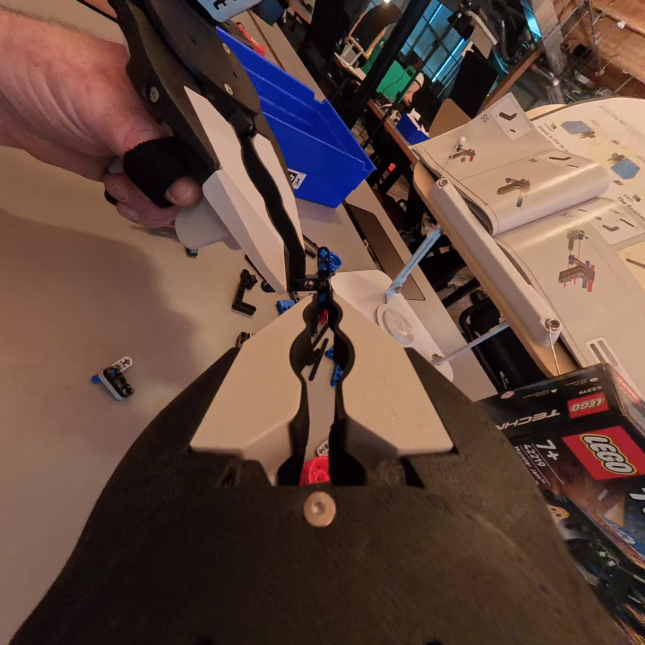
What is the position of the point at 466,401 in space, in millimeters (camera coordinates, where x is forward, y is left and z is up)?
(76, -40, -22)

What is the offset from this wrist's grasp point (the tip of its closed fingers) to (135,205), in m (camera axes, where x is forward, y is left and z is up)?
(0.019, 0.119, 0.060)

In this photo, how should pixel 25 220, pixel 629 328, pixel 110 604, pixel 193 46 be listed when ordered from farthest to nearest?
pixel 629 328, pixel 25 220, pixel 193 46, pixel 110 604

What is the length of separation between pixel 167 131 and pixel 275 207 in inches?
2.48

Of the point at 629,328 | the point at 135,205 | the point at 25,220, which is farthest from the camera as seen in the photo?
the point at 629,328

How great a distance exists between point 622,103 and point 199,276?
0.564m

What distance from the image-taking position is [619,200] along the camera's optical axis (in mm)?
283

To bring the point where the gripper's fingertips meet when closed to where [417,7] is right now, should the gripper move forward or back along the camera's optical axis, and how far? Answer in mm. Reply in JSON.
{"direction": "forward", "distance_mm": 601}

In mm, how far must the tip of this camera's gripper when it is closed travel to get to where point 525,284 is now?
215

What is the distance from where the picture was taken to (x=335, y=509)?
5.0 cm

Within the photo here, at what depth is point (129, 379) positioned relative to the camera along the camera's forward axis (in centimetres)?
19.3

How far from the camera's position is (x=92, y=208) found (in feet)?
0.806

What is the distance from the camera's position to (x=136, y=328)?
213mm

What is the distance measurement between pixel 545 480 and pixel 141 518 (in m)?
0.238

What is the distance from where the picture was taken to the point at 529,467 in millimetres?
188

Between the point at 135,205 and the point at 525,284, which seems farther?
the point at 525,284

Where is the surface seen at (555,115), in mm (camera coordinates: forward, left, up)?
(343, -295, 263)

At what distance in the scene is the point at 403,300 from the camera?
48.3cm

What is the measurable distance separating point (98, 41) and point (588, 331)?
1.286 feet

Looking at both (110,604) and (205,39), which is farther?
(205,39)

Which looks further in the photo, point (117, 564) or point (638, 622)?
point (638, 622)

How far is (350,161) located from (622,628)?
0.553 m

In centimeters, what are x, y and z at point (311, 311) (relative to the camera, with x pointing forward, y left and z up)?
(11.9, 0.5, 0.5)

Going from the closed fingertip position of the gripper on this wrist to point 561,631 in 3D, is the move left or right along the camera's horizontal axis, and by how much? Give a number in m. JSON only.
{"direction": "right", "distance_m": 0.032}

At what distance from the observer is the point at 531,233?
27.4cm

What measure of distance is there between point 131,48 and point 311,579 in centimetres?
18.9

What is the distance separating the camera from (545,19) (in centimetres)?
463.3
